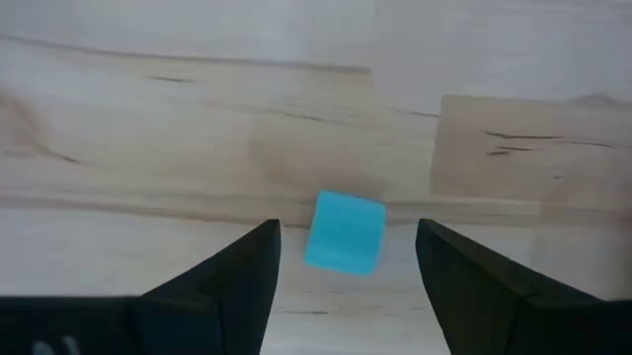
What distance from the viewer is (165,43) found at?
0.138 meters

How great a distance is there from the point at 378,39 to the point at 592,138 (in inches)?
4.22

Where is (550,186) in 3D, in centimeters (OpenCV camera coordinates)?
(10.9, 0.4, 14.9)

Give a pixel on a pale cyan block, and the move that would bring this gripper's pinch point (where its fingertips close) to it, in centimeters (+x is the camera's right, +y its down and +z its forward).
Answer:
(344,234), offset (0.0, 0.6, 3.3)

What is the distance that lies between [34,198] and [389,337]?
0.633 ft

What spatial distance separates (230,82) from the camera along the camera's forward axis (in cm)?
14.1

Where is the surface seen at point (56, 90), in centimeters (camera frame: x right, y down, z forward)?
(-11.9, -4.0, 14.3)

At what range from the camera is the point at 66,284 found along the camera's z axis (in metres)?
0.166

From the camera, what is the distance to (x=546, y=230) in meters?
0.154

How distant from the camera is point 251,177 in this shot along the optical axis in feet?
0.495

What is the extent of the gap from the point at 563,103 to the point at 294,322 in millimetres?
166

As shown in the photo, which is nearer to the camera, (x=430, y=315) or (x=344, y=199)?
(x=344, y=199)

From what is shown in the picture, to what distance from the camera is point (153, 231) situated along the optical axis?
6.22 inches

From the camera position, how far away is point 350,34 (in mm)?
136

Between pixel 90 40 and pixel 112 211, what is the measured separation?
0.257 feet

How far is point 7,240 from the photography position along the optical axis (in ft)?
0.526

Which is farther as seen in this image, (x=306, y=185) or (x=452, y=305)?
(x=306, y=185)
